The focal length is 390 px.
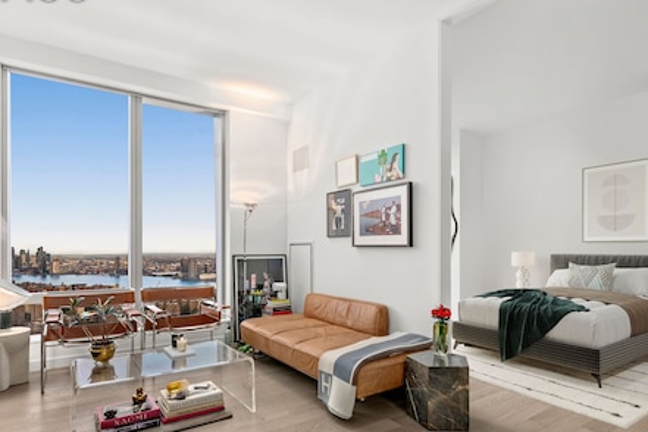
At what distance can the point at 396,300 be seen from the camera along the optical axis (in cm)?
377

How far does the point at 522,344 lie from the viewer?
12.5 feet

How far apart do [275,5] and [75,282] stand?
3.33m

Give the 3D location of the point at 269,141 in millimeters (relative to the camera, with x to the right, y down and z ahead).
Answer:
(-757, -981, 5368)

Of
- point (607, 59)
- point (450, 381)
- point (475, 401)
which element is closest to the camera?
point (450, 381)

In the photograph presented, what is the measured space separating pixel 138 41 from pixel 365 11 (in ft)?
7.05

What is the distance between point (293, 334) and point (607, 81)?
4768 mm

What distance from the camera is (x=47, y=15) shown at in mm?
3378

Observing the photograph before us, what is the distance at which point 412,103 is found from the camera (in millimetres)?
3789

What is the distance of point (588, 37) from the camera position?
4.01m

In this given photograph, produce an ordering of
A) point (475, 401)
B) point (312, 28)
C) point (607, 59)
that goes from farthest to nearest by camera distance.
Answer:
1. point (607, 59)
2. point (312, 28)
3. point (475, 401)

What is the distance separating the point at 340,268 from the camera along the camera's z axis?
4495mm

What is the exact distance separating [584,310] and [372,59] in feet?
10.5

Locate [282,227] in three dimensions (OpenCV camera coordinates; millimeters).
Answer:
(-585, 169, 5365)

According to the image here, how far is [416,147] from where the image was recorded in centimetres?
372

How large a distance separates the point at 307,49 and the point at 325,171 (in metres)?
1.35

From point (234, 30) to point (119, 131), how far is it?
178 cm

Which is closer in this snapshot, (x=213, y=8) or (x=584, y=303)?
(x=213, y=8)

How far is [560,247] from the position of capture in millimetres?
6119

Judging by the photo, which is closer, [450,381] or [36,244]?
[450,381]

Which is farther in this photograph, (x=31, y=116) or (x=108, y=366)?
(x=31, y=116)

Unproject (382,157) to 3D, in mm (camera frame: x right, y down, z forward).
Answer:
(565, -557, 4018)

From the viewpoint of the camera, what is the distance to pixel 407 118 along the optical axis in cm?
382
